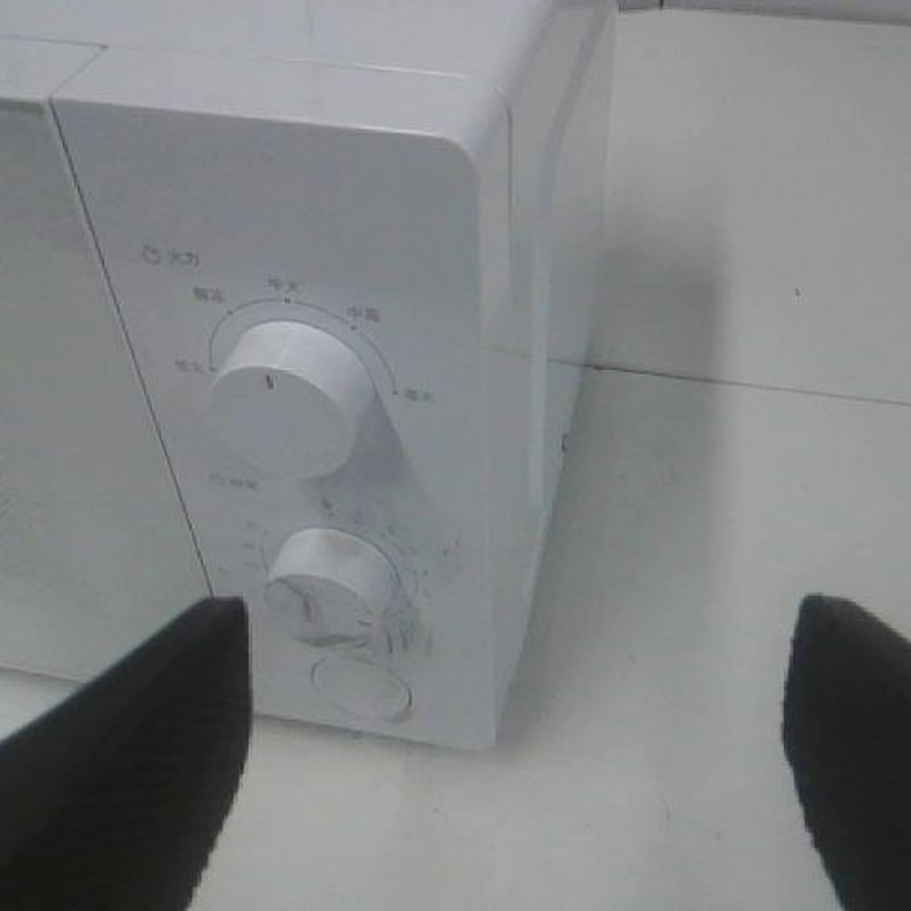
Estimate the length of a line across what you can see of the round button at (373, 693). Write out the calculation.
True size: about 3.6 cm
Opposite edges: (314, 668), (408, 708)
Size in the image = sqrt((408 - 314)^2 + (708 - 668)^2) = 102 px
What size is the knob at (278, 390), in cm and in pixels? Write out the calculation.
True size: about 3.4 cm
Opposite edges: (227, 361), (356, 436)
Size in the image = sqrt((356 - 227)^2 + (436 - 361)^2) = 149 px
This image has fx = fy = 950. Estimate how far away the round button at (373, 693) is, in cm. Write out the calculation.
Distance from the camera = focal length * true size / size in the image = 950 * 3.6 / 102 = 33.5 cm
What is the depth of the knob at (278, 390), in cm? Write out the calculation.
Distance from the camera = focal length * true size / size in the image = 950 * 3.4 / 149 = 21.7 cm
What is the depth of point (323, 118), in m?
0.195
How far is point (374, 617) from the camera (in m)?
0.273
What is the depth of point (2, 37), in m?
0.226
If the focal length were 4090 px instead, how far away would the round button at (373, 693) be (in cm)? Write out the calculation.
Distance from the camera = focal length * true size / size in the image = 4090 * 3.6 / 102 = 144.4 cm
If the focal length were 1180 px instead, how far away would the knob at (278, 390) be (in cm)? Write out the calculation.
Distance from the camera = focal length * true size / size in the image = 1180 * 3.4 / 149 = 26.9 cm
